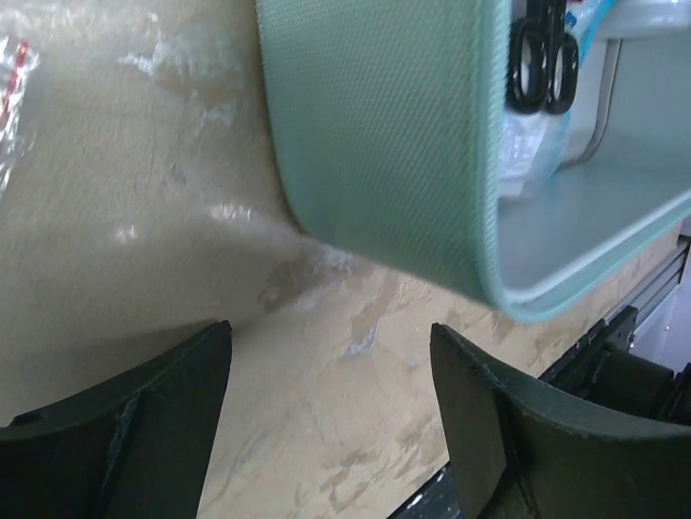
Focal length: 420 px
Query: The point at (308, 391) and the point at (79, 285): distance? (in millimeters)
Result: Looks like 105 millimetres.
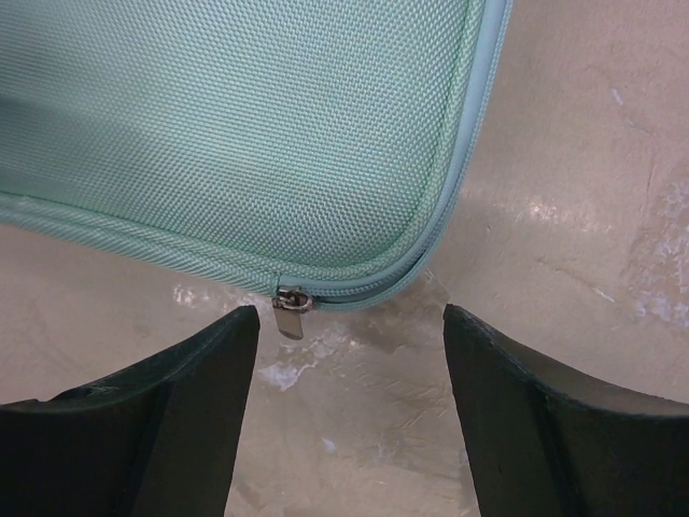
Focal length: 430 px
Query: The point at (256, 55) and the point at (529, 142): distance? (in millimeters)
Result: Looks like 144 millimetres.
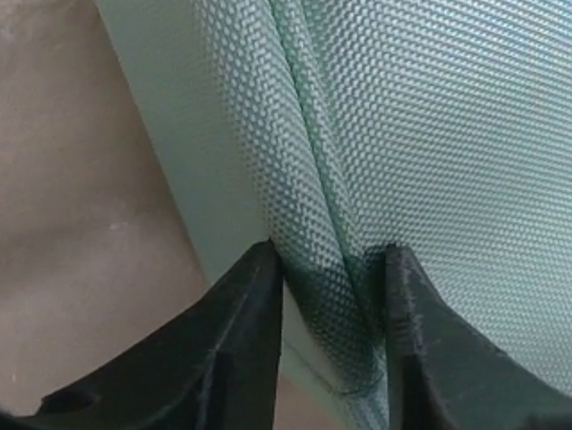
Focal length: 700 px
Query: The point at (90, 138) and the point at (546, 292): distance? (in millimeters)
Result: Looks like 124 millimetres.
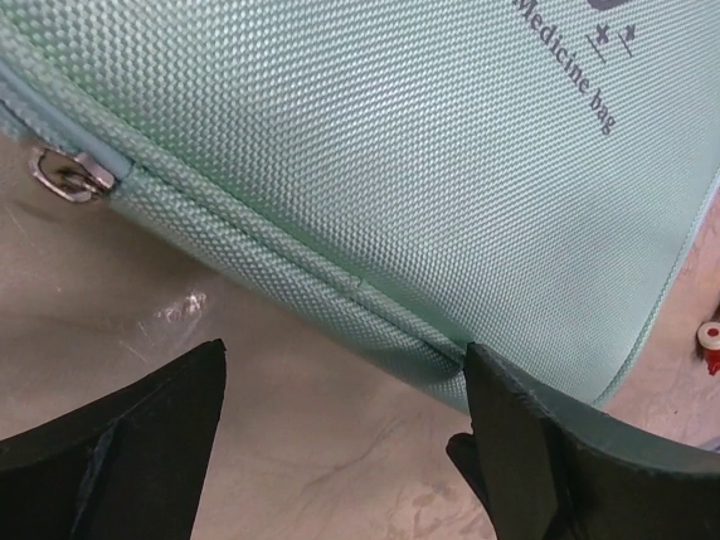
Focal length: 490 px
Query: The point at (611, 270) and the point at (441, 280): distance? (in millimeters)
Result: Looks like 88 millimetres.
